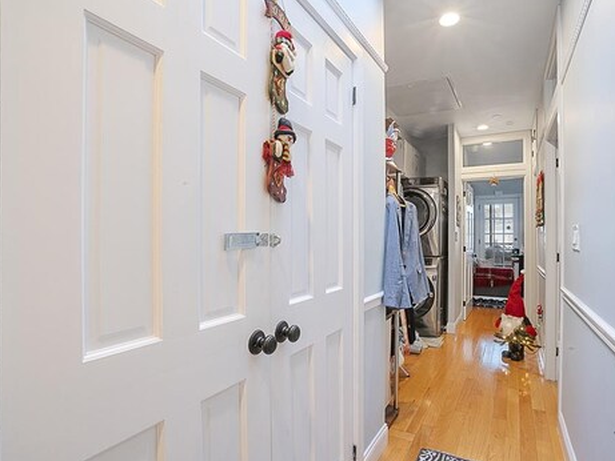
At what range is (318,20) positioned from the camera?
53.0 inches

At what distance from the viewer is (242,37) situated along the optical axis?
1.01m

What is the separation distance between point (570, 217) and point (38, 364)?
2210 mm

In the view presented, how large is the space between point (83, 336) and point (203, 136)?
0.50 m

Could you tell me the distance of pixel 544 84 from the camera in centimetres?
281

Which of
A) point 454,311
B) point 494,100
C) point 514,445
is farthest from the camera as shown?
point 454,311

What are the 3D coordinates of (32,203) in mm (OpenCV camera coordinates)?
(-419, -41, 602)

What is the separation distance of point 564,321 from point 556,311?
76 centimetres

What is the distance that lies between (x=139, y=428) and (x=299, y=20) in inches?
50.9

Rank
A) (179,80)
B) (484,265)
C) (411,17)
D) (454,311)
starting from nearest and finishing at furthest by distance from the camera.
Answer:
(179,80)
(411,17)
(454,311)
(484,265)

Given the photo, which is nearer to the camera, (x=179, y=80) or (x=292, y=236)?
(x=179, y=80)

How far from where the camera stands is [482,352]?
11.1 feet

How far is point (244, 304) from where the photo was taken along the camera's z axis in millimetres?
1003

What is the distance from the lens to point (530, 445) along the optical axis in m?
1.83

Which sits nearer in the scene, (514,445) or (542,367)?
(514,445)

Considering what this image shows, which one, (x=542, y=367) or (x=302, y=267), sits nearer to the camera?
(x=302, y=267)

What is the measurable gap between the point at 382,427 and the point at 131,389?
5.39 ft

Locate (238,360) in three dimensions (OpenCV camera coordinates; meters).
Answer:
(-0.18, 0.36, 0.98)

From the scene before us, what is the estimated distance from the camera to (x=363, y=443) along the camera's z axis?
166 centimetres

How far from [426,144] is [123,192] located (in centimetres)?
500

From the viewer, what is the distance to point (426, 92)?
11.0 feet

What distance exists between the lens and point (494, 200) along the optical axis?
7694 millimetres

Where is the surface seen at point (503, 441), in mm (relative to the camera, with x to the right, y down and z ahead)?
(1178, 1269, 1885)
